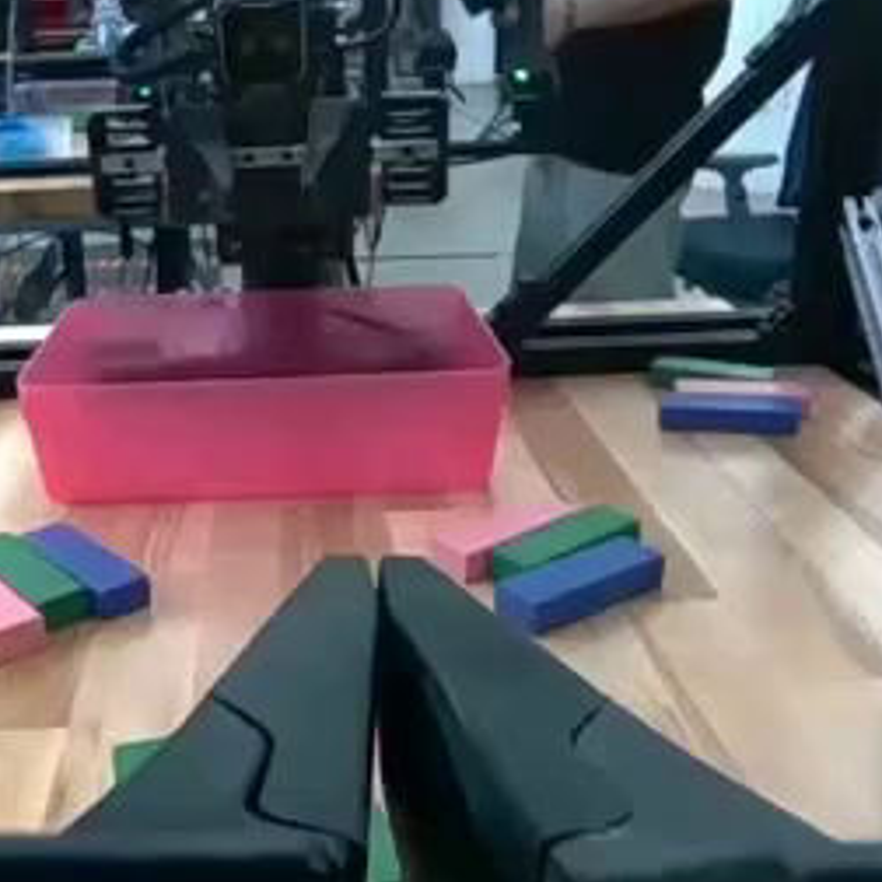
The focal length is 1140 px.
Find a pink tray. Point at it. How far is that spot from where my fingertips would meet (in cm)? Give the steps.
Where the fingertips would meet: pixel (382, 614), depth ≈ 11.0 cm
Pink tray: pixel (257, 393), depth ≈ 56.8 cm
Ahead = object depth − fingertip depth = 56.8 − 11.0 = 45.8 cm
Right of the fingertips ≈ -2.0 cm
Down from the fingertips ≈ -3.0 cm
Straight-line distance = √(ahead² + right² + down²) = √(45.8² + (-2.0)² + (-3.0)²) = 45.9 cm
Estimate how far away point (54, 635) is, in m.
0.481
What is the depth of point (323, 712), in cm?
7.3
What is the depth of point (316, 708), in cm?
7.4
